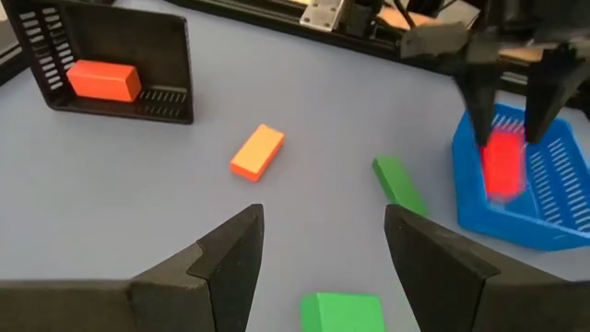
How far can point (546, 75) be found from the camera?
0.237m

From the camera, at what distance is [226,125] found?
1.113 feet

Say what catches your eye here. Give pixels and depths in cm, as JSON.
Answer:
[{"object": "green block", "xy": [343, 312], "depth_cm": 22.4}]

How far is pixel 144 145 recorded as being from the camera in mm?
310

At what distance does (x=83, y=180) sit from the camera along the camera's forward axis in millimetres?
278

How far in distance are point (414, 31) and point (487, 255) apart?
0.198 meters

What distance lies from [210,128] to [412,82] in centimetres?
29.3

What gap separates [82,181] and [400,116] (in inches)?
14.21

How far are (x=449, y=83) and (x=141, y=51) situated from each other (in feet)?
1.359

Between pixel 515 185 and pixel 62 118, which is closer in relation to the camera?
pixel 515 185

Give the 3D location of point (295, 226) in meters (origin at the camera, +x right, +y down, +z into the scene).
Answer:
(-0.002, 0.054, 0.278)

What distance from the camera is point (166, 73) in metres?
0.341

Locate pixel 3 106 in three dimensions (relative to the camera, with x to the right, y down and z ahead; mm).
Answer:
(-315, -66, 316)

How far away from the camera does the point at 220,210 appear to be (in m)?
0.277

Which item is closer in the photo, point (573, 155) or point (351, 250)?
point (351, 250)

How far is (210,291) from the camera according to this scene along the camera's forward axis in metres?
0.059

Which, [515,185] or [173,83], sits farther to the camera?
[173,83]

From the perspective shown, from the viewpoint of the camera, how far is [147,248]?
0.249 m
